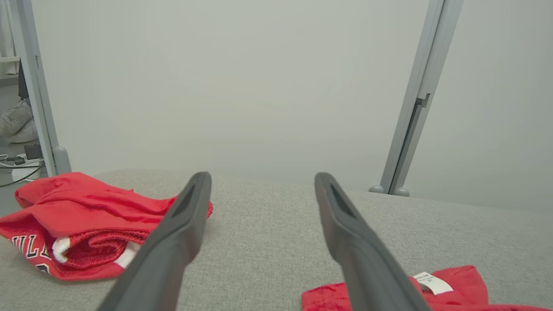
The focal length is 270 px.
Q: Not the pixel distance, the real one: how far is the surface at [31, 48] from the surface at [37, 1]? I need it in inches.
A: 5.1
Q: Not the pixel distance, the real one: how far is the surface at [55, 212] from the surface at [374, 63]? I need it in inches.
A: 25.9
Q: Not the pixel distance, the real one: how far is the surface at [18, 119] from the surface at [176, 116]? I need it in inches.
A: 47.1
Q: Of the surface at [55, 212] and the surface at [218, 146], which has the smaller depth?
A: surface at [55, 212]
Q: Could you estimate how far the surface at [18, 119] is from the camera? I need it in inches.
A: 51.9
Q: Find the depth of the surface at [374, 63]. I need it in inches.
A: 25.6
